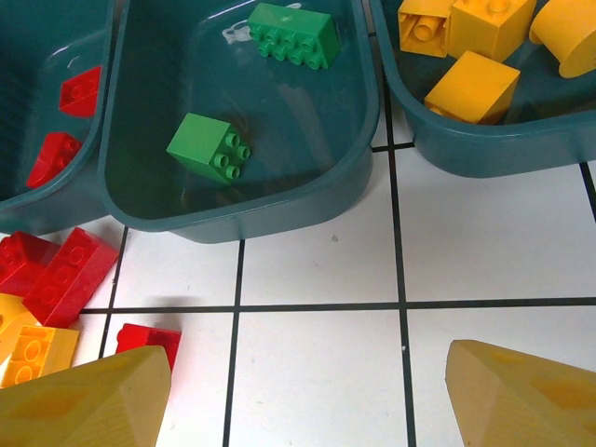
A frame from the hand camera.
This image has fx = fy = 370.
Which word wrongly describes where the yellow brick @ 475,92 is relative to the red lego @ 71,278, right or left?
Left.
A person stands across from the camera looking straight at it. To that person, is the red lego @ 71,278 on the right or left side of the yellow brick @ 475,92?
Right.
